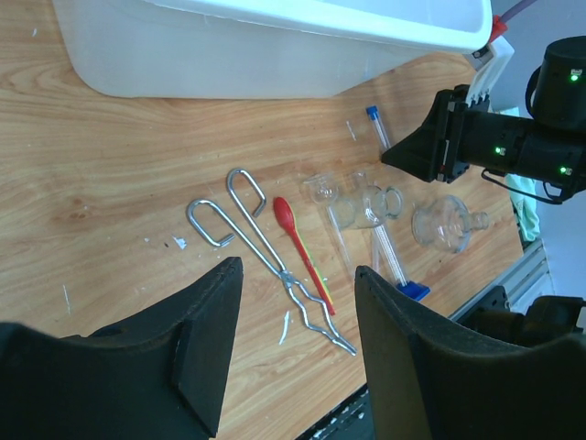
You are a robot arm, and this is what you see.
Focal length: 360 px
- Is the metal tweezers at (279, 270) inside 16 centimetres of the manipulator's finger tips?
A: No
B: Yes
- A: No
